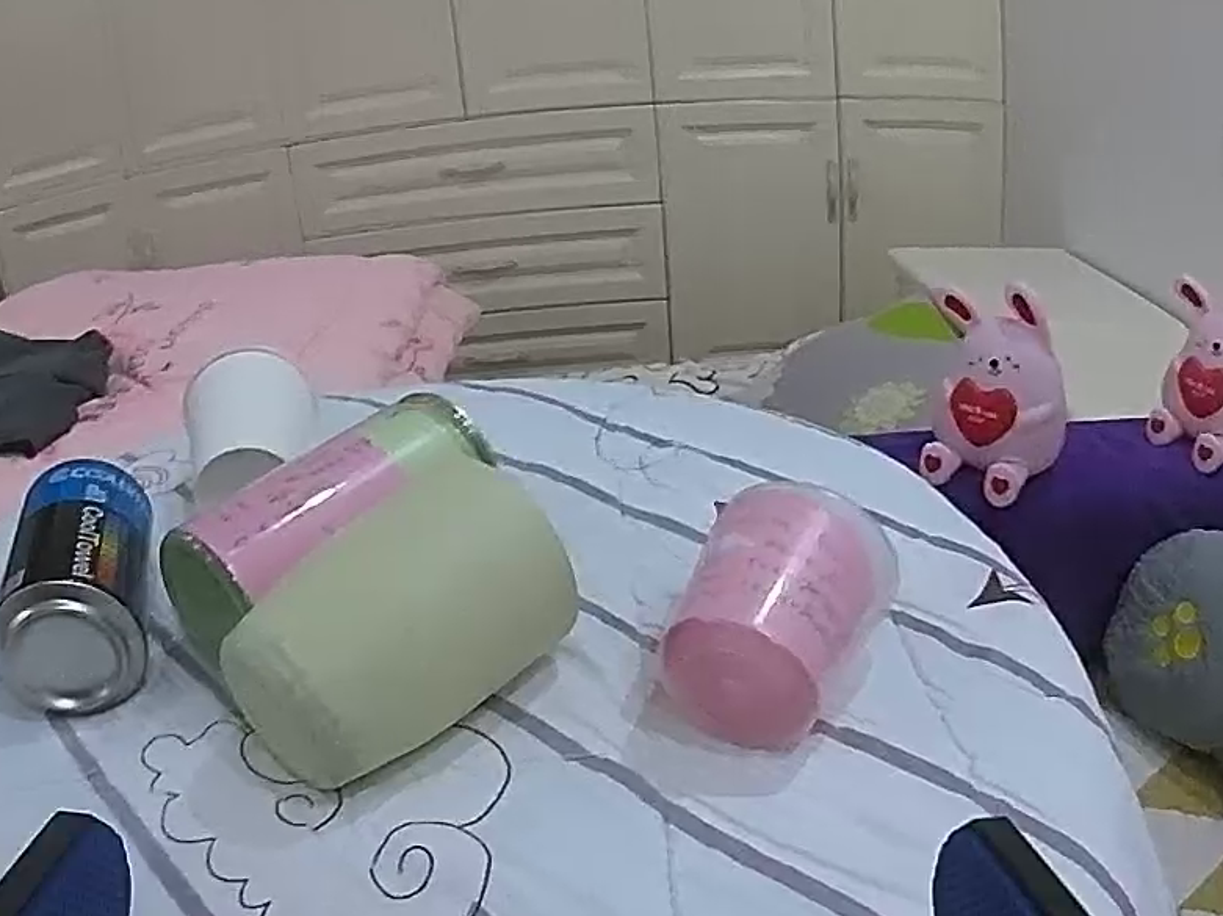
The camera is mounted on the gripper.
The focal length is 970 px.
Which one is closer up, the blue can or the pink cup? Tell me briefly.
The pink cup.
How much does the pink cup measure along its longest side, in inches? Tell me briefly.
Best guess, 3.4 inches.
